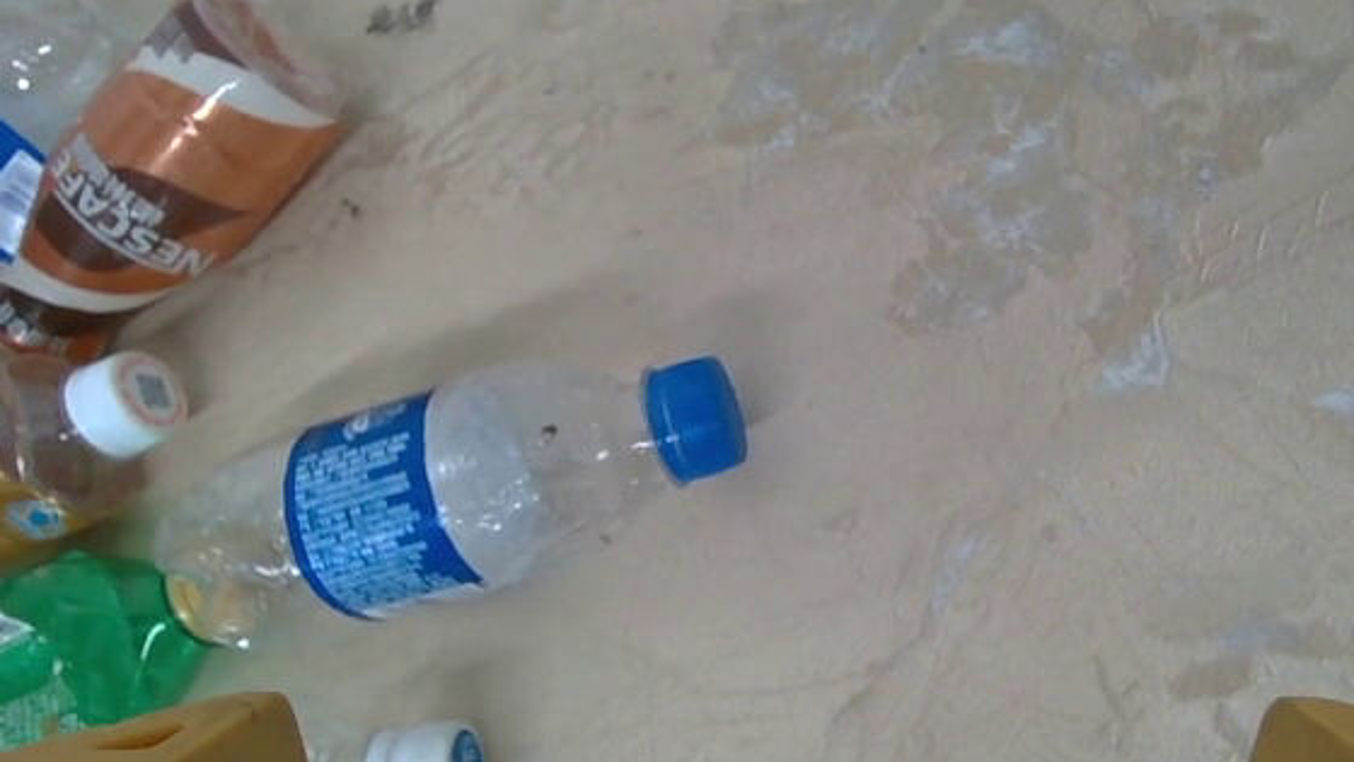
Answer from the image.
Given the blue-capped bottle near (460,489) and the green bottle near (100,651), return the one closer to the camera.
the blue-capped bottle
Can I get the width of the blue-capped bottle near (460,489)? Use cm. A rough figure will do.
5cm
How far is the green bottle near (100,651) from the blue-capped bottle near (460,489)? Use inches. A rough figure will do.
6in
